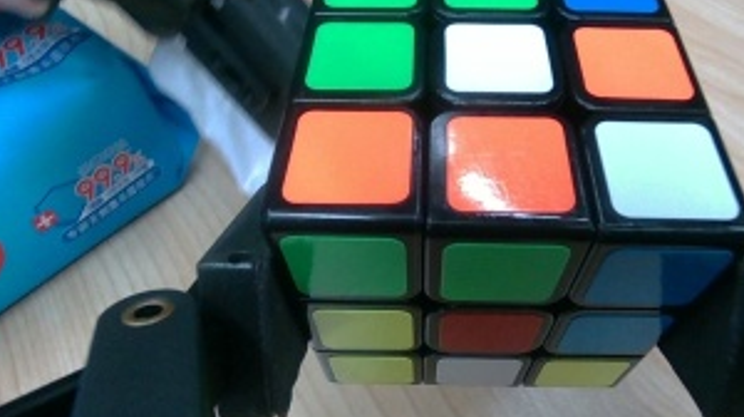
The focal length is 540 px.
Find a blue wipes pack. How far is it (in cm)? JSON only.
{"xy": [48, 142], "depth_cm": 16.4}
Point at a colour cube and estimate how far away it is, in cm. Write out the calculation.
Location: (507, 217)
Opposite edges: (274, 166), (733, 174)
Apparent size = sqrt((733 - 274)^2 + (174 - 166)^2) = 459 px
Actual size ≈ 4.9 cm
Depth = focal length * actual size / apparent size = 540 * 4.9 / 459 = 5.8 cm
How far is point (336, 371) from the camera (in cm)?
8.4
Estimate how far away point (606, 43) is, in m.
0.07
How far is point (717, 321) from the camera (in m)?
0.06
